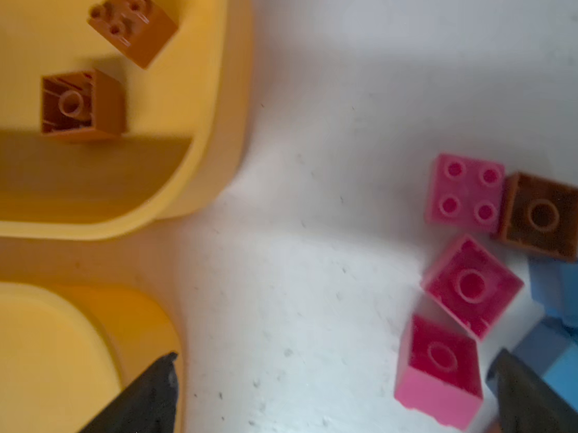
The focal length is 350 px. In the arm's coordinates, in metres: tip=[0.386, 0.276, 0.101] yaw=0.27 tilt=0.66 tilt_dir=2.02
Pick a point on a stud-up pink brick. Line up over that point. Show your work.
Stud-up pink brick: at (438, 376)
Spot straight below the gripper: (361, 312)
Gap right in the image: about 0.034 m
Gap up in the image: about -0.017 m
Image right, in the arm's axes = (cos(yaw), sin(yaw)) = (cos(0.27), sin(0.27)) = (0.964, 0.267)
Image up, in the arm's axes = (-sin(yaw), cos(yaw)) = (-0.267, 0.964)
Move = gap right * image right + gap up * image up = 0.034 * (0.964, 0.267) + (-0.017) * (-0.267, 0.964) = (0.037, -0.007) m
New position = tip + move = (0.386, 0.276) + (0.037, -0.007) = (0.423, 0.269) m
Distance to move = sqrt(0.037^2 + (-0.007)^2) = 0.038 m
Lined up before the move (within 0.02 m)? 0.038 >= 0.02, so no
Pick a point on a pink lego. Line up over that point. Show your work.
Pink lego: at (470, 283)
Spot straight below the gripper: (361, 312)
Gap right in the image: about 0.051 m
Gap up in the image: about 0.017 m
Image right, in the arm's axes = (cos(yaw), sin(yaw)) = (cos(0.27), sin(0.27)) = (0.964, 0.267)
Image up, in the arm's axes = (-sin(yaw), cos(yaw)) = (-0.267, 0.964)
Move = gap right * image right + gap up * image up = 0.051 * (0.964, 0.267) + 0.017 * (-0.267, 0.964) = (0.045, 0.030) m
New position = tip + move = (0.386, 0.276) + (0.045, 0.030) = (0.431, 0.306) m
Distance to move = sqrt(0.045^2 + 0.030^2) = 0.054 m
Lined up before the move (within 0.02 m)? 0.054 >= 0.02, so no
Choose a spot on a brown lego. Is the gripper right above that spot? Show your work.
Brown lego: at (126, 18)
Spot straight below the gripper: (361, 312)
Gap right in the image: about -0.127 m
Gap up in the image: about 0.146 m
Image right, in the arm's axes = (cos(yaw), sin(yaw)) = (cos(0.27), sin(0.27)) = (0.964, 0.267)
Image up, in the arm's axes = (-sin(yaw), cos(yaw)) = (-0.267, 0.964)
Move = gap right * image right + gap up * image up = -0.127 * (0.964, 0.267) + 0.146 * (-0.267, 0.964) = (-0.161, 0.107) m
New position = tip + move = (0.386, 0.276) + (-0.161, 0.107) = (0.225, 0.383) m
Distance to move = sqrt((-0.161)^2 + 0.107^2) = 0.193 m
Lined up (within 0.02 m)? 0.193 >= 0.02, so no
